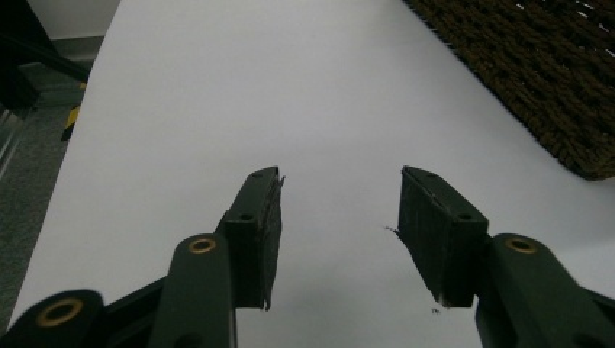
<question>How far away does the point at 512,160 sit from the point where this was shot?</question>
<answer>181 mm</answer>
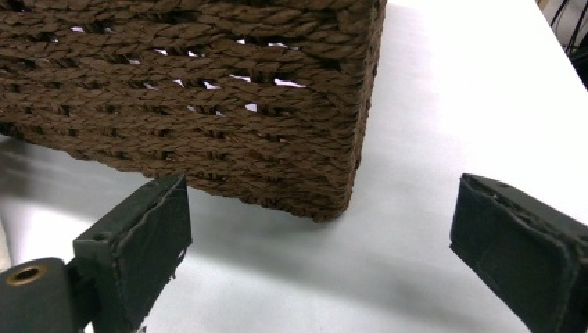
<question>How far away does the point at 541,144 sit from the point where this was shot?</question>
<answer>163 mm</answer>
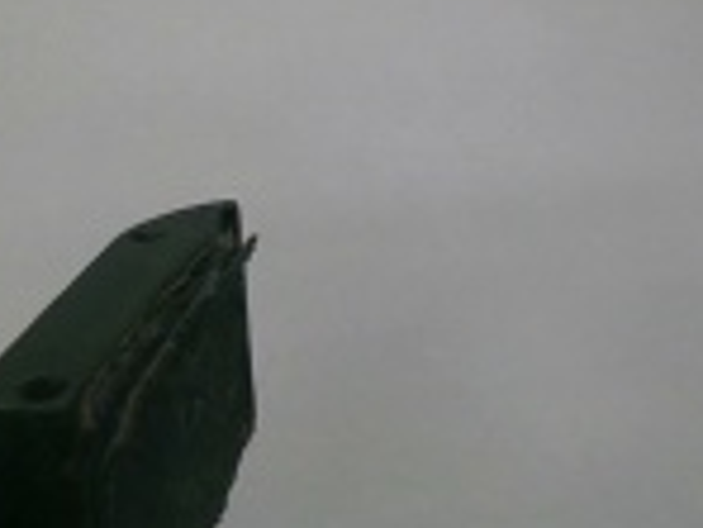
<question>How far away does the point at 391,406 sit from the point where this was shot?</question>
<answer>168 mm</answer>
